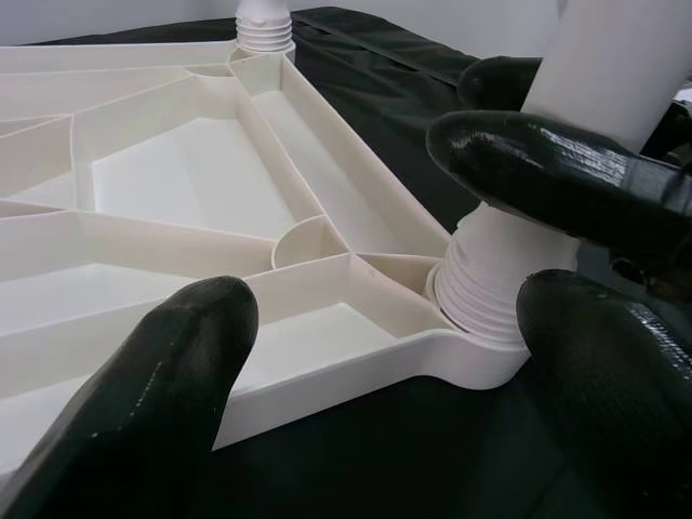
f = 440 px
[INFO] more distant of the surface at [297, 148] / the surface at [433, 461]: The surface at [297, 148].
[INFO] sensor-to-threaded socket at pixel [496, 291] distance: 15.0 centimeters.
[INFO] depth at the surface at [183, 300]: 7.9 centimeters.
[INFO] the surface at [619, 372]-to-surface at [380, 322] depth gap: 12.7 centimeters.
[INFO] the surface at [380, 322] ↔ the threaded socket at pixel [496, 291] distance: 5.9 centimeters.
[INFO] less depth (the surface at [603, 247] vs the surface at [455, 446]): The surface at [603, 247].
